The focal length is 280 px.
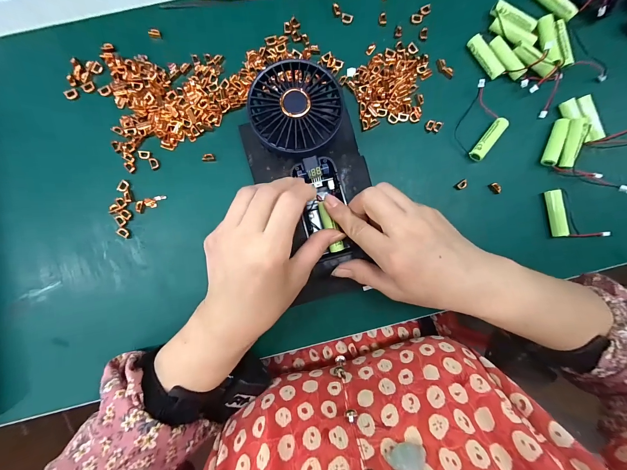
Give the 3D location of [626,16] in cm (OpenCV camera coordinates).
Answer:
(35.5, -24.8, 31.6)

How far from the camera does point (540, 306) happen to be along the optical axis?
0.22 m

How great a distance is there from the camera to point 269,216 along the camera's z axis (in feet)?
0.66

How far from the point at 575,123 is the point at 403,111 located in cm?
18.1

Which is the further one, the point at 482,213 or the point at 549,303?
the point at 482,213

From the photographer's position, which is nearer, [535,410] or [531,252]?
[535,410]

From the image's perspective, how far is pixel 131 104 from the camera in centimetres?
29.2

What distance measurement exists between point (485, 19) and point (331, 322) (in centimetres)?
37.3

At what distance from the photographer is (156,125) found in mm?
290

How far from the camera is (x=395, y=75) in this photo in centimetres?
30.3

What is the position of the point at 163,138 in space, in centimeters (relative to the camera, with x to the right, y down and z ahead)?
(-15.6, -10.1, 29.1)

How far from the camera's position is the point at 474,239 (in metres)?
0.31

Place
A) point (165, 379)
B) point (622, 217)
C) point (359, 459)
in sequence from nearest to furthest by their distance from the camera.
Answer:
point (359, 459), point (165, 379), point (622, 217)

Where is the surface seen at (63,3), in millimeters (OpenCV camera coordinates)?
(-262, -243, 293)

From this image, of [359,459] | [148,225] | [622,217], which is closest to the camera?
[359,459]

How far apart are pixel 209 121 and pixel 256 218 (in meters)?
0.16

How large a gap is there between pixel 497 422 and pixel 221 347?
203 millimetres

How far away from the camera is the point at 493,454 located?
18.2 centimetres

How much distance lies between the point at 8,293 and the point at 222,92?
30.2 centimetres

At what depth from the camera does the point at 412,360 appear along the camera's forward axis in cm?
24.7

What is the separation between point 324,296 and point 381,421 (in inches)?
4.27

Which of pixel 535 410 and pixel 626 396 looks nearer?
pixel 535 410

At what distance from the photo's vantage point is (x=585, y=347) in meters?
0.22
